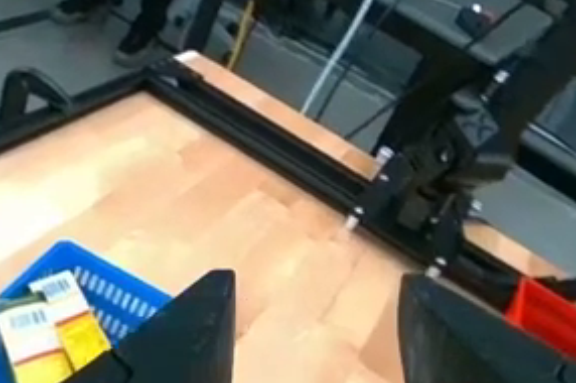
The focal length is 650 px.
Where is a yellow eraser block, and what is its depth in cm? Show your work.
Location: (27, 323)
Opposite edges: (6, 353), (56, 338)
Apparent span = √((56 - 6)² + (353 - 338)²) = 52 px
Actual span ≈ 3.1 cm
Distance from the camera = focal length · actual span / apparent span = 650 · 3.1 / 52 = 38.8 cm
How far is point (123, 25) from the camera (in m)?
3.059
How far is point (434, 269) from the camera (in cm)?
73.0
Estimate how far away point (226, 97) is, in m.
0.871
